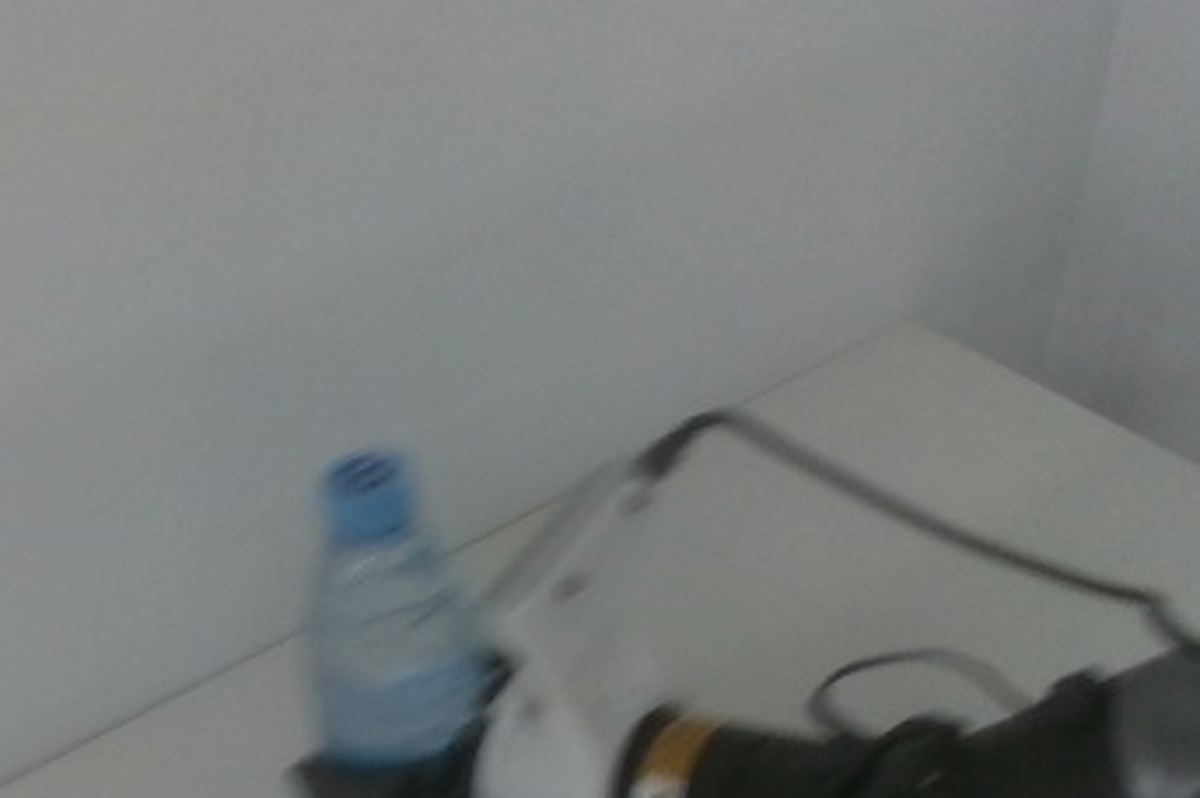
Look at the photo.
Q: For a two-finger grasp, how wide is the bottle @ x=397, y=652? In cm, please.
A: Maybe 5.6 centimetres.
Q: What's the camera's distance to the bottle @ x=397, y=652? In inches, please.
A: Somewhere near 20.3 inches.
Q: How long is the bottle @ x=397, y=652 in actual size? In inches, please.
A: Maybe 4.2 inches.
